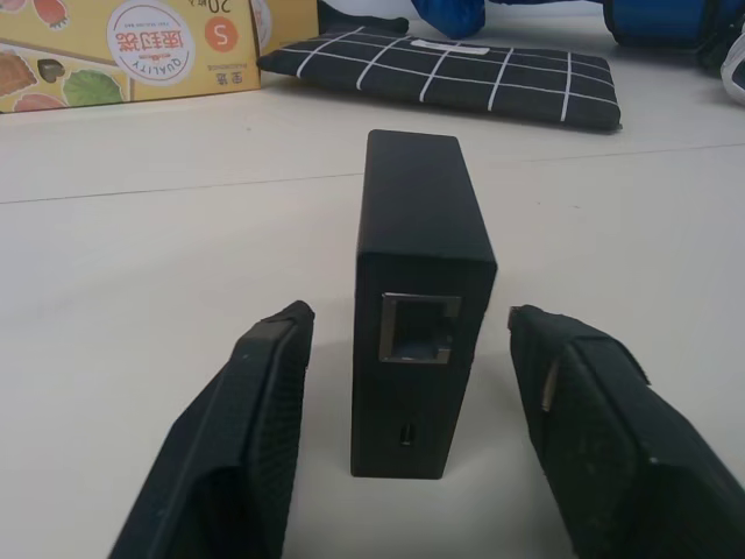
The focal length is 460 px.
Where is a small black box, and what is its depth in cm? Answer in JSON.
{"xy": [425, 256], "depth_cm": 6.9}
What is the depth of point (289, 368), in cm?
8.1
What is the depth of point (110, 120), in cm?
26.5
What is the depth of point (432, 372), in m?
0.08
